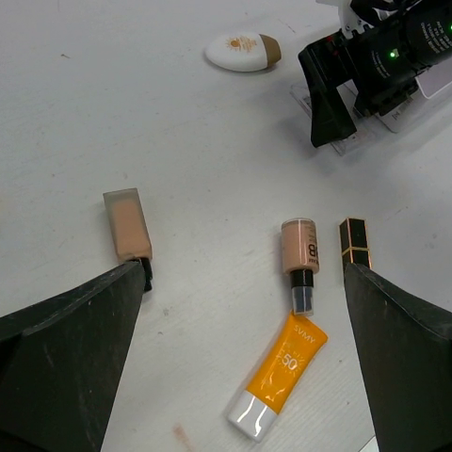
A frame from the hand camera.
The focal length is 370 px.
Treated as a south-up map, would the white oval compact lie to the south of the beige tube located at <128, 223>?
1) no
2) yes
-> 2
If the true camera distance of the orange tube located at <280, 372> were mistakenly recorded as the distance of the white oval compact, would the recorded value for the white oval compact be too low or too high?
1) too high
2) too low
-> 2
If a vertical line is drawn on the image halfway between the white oval compact and the beige tube located at <128, 223>, is the white oval compact to its right or left?
1) right
2) left
-> 1
Which side of the beige tube located at <128, 223>, left or right as the camera sees it, would you poke so that it slides farther from the orange tube located at <280, 372>?
1) right
2) left
-> 1
